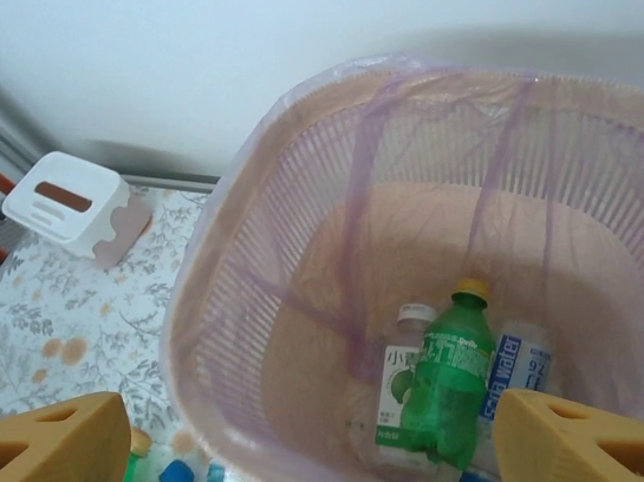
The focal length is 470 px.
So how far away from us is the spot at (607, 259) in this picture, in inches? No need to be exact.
About 13in
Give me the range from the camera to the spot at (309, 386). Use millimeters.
About 396mm
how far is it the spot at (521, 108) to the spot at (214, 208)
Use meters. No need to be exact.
About 0.19m
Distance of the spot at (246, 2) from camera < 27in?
Yep
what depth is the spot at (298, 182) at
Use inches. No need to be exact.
About 13in
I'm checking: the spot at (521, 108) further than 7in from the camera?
Yep
